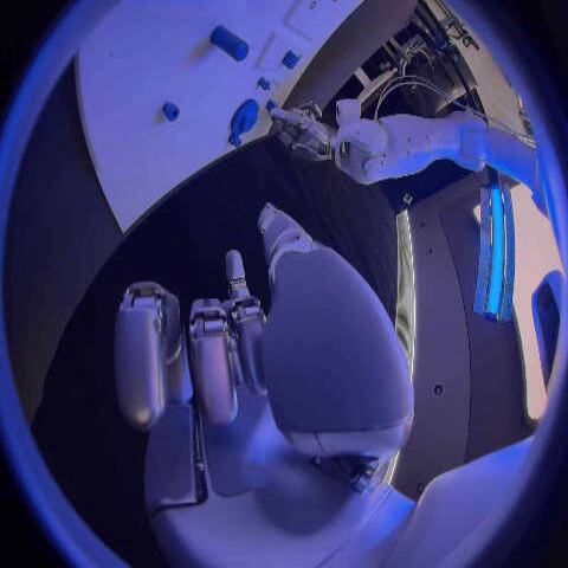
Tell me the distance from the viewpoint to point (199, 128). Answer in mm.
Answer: 172 millimeters
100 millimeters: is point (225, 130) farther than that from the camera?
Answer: yes
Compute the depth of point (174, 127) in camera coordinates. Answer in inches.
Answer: 5.2 inches
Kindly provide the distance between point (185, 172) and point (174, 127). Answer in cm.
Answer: 9.6 centimeters
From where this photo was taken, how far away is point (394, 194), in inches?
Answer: 78.5 inches
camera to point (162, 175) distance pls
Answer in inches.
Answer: 7.0 inches
